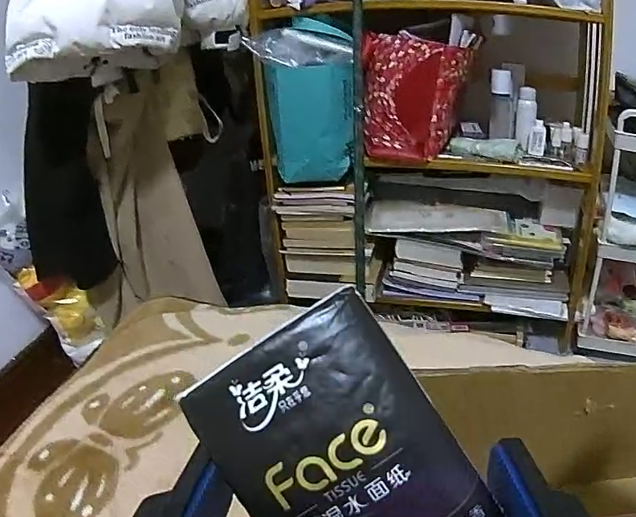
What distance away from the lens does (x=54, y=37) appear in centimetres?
61.4

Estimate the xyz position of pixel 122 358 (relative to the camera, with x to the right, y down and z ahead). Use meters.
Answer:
(-0.211, 0.101, 0.494)

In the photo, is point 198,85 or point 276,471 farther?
point 198,85

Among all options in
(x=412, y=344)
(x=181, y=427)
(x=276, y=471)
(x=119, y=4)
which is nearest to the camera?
(x=276, y=471)

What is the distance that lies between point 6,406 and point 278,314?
95.1 centimetres

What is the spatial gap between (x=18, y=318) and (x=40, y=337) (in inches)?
3.73

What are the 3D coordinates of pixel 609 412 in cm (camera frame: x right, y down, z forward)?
(17.2, 8.7, 24.5)

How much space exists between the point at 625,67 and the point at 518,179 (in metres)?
0.428

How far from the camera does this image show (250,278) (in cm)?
121.8

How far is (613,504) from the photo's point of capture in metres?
0.258

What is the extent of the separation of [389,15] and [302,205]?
433 millimetres

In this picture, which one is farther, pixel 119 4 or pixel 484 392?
pixel 119 4

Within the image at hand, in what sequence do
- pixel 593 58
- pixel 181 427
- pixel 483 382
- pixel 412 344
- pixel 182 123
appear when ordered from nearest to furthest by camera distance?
1. pixel 483 382
2. pixel 181 427
3. pixel 412 344
4. pixel 593 58
5. pixel 182 123

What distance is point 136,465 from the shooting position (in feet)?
1.132

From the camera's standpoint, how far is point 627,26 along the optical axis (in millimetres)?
908

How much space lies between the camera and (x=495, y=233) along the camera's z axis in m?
0.999

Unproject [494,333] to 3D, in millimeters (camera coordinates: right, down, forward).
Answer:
(403, 167, 1075)

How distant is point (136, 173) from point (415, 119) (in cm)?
58.4

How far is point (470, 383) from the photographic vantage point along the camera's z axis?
0.792 feet

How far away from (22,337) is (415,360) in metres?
1.075

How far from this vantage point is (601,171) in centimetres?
86.0

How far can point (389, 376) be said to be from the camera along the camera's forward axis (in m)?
0.093

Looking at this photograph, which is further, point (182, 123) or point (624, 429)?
point (182, 123)
